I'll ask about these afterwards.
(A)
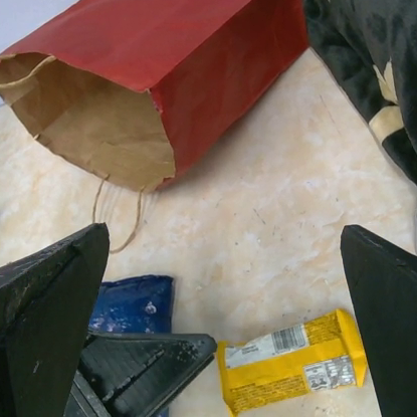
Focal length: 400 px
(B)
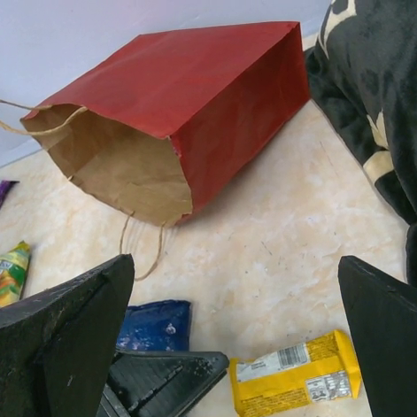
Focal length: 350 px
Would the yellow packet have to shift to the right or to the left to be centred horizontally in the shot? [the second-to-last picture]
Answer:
left
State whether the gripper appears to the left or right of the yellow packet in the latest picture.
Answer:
left
